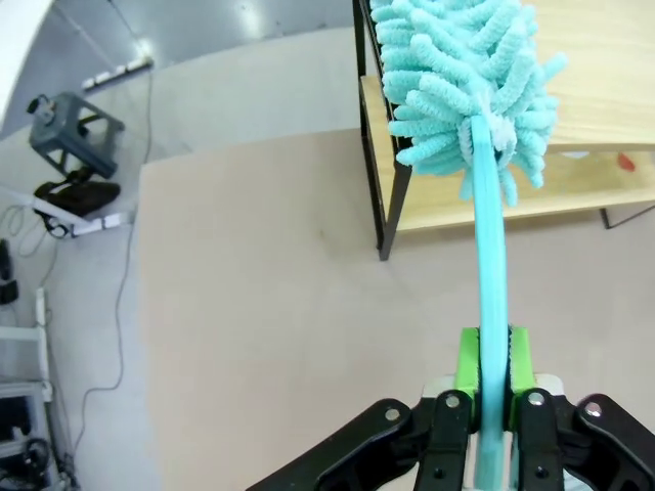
point 211,254 camera depth	512 mm
spatial distance point 564,94 to point 579,469	296 mm
Distance (point 612,67, point 632,406)	599 mm
camera-nearest of point 632,406 and point 445,471	point 445,471
point 211,254 to point 231,407 straight line	220 mm
